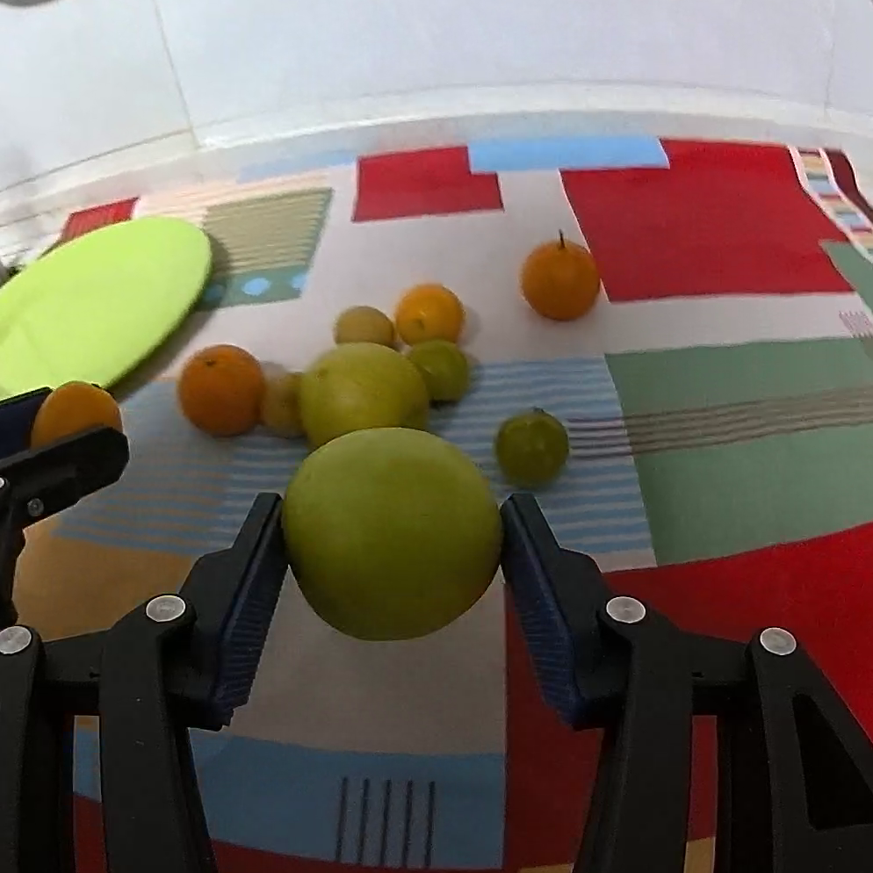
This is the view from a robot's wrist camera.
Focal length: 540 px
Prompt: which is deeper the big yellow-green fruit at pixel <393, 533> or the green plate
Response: green plate

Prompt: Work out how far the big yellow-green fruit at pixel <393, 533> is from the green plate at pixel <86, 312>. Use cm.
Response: 32

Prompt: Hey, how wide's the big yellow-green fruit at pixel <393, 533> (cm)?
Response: 4

